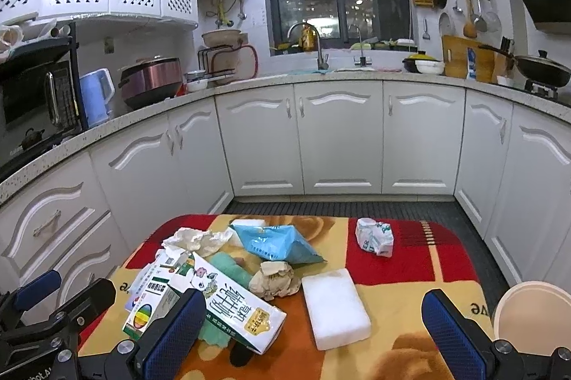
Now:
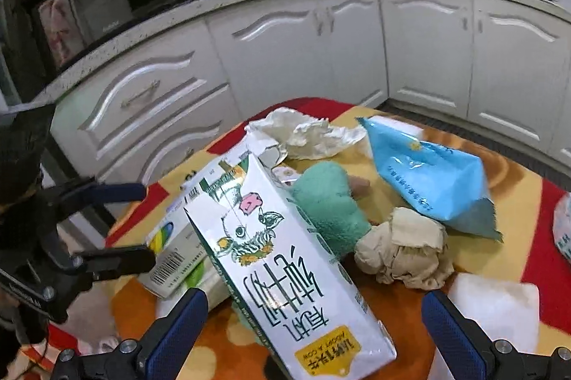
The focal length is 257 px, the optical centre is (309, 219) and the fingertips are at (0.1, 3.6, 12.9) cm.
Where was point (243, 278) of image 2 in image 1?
[209, 304]
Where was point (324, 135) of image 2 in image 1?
[209, 239]
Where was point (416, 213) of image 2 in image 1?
[271, 261]
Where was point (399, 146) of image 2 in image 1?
[253, 233]
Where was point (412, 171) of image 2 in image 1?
[263, 243]
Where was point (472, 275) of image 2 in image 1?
[309, 276]
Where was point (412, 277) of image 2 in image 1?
[281, 290]
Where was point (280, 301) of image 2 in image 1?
[228, 307]
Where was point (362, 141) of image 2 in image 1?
[231, 238]
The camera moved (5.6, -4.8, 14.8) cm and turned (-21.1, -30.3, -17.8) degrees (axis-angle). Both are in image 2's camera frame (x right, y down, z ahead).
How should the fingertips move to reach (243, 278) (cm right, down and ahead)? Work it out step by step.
Same point in image 1: (209, 304)
Lens distortion: too large to triangulate
Depth ≈ 10.9 cm
Right of the camera = (x − centre x) × depth ÷ focal length = (243 − 309) × 10.9 ÷ 257 = -2.8 cm
Down from the camera = (y − centre y) × depth ÷ focal length = (278 − 219) × 10.9 ÷ 257 = 2.5 cm
Offset = (right, down, depth) − fingertips = (-2.8, 2.5, 10.9) − (0.1, 3.6, 12.9) = (-2.9, -1.1, -2.0) cm
Between the fingers? maybe
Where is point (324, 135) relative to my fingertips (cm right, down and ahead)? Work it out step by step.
Same point in image 1: (209, 239)
Lens distortion: too large to triangulate
Depth ≈ 22.1 cm
Right of the camera ≈ 1.3 cm
Down from the camera ≈ -7.5 cm
Offset = (right, down, depth) − fingertips = (1.3, -7.5, 22.1) − (0.1, 3.6, 12.9) = (1.2, -11.1, 9.2) cm
Between the fingers? no
